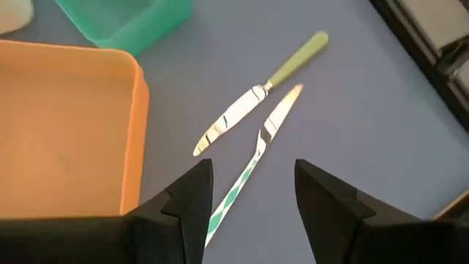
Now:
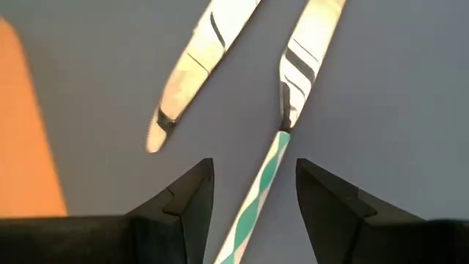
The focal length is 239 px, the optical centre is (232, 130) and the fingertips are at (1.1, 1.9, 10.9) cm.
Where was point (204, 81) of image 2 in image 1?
[217, 137]
